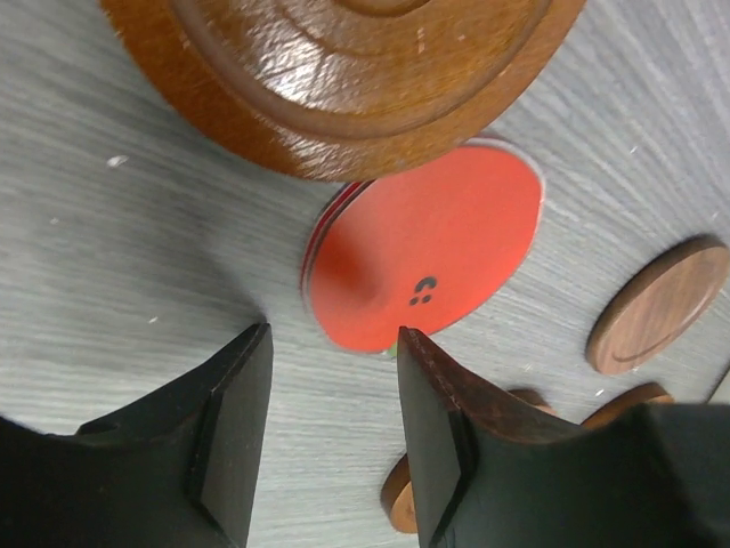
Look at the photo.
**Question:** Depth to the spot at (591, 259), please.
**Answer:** I'd say 21.3cm.

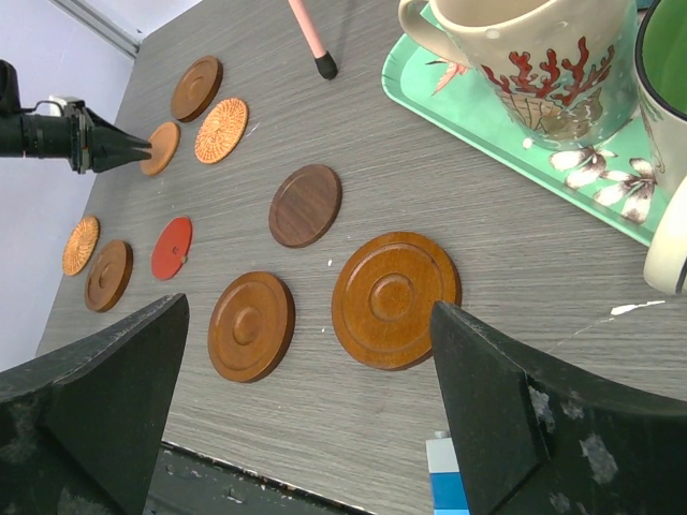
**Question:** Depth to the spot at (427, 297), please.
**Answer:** I'd say 34.8cm.

